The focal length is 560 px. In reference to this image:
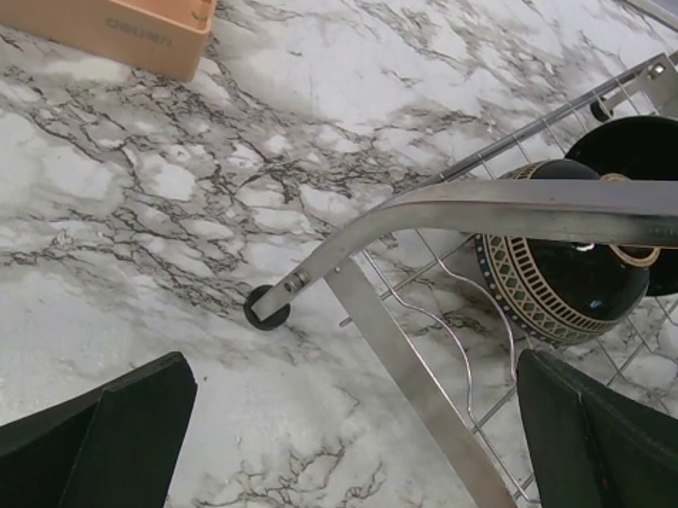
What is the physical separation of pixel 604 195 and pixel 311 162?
23.9 cm

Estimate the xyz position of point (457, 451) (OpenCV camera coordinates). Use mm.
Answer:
(56, 93, 253)

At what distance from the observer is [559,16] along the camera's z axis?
532mm

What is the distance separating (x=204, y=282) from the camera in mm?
292

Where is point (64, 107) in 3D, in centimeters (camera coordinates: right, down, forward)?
(-13.8, -7.3, 29.6)

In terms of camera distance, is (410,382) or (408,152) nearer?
(410,382)

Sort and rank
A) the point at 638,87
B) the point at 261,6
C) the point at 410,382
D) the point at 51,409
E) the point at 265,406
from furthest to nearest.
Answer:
the point at 638,87
the point at 261,6
the point at 265,406
the point at 410,382
the point at 51,409

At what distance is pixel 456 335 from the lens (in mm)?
347

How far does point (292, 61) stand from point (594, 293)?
23.4 cm

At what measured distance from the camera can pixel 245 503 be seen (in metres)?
0.261

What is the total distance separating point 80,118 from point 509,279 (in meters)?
0.241

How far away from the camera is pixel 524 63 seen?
1.577 feet

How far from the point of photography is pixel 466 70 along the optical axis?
44.3 centimetres

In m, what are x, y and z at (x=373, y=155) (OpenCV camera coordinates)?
(0.023, -0.064, 0.371)

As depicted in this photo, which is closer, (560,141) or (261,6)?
(261,6)

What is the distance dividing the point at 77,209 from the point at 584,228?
0.240m

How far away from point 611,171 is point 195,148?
249 millimetres

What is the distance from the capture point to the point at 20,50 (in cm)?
29.8

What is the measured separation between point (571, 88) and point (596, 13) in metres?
0.129

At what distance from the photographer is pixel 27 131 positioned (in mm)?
284

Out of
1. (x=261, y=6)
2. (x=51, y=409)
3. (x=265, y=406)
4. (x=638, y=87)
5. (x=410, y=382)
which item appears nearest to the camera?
(x=51, y=409)

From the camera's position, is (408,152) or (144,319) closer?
(144,319)

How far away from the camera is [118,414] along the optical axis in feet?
0.355
